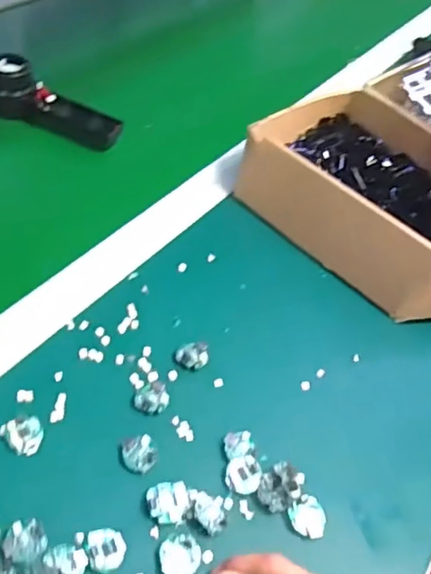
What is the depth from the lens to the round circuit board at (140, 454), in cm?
39.7
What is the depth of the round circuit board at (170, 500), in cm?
37.1
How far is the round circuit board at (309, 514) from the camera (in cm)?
38.3
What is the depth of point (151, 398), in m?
0.424
